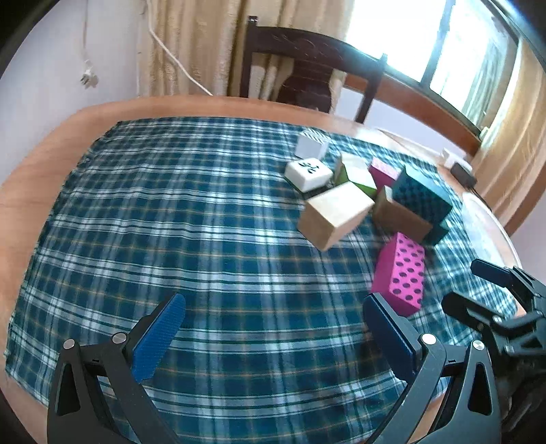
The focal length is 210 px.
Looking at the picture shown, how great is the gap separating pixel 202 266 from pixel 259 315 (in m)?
0.05

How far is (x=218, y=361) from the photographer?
0.312 feet

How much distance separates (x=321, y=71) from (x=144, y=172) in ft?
1.77

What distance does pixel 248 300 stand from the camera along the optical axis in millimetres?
122

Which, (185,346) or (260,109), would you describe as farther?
(260,109)

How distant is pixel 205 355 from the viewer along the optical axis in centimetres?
9.6

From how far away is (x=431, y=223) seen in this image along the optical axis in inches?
6.50

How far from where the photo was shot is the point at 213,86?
511 mm

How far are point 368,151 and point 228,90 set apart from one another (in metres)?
0.49

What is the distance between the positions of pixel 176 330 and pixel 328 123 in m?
0.41

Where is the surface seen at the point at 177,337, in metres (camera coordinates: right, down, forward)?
(-0.054, 0.059, 0.098)

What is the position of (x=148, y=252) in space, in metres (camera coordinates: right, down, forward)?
(-0.087, 0.014, 0.127)

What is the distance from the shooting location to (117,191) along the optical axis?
0.15m

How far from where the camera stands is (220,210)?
16.4 centimetres

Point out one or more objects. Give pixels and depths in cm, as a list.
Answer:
- flat white rounded block [309, 174]: 18.8 cm

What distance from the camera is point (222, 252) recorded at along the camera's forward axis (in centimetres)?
14.0

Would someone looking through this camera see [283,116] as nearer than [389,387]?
No

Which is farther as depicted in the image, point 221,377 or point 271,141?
point 271,141
